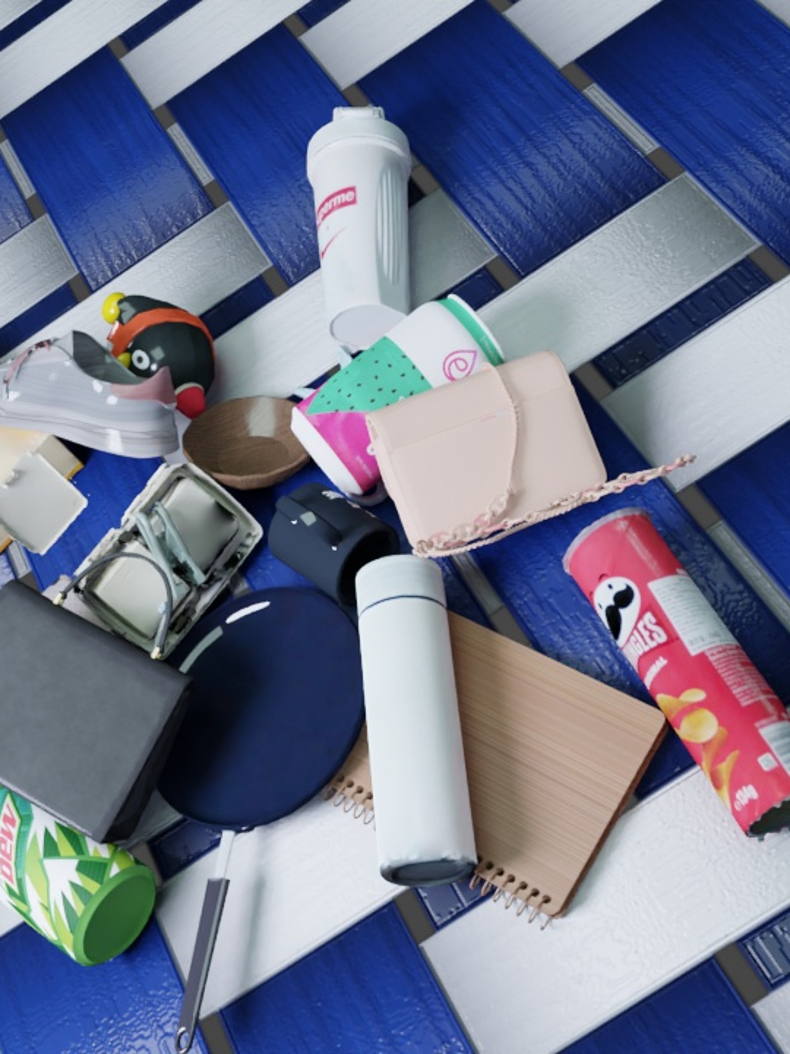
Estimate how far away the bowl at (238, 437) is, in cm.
113.9
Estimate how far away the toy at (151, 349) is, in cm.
119.1
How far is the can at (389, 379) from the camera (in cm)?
107.0
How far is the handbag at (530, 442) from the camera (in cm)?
95.6
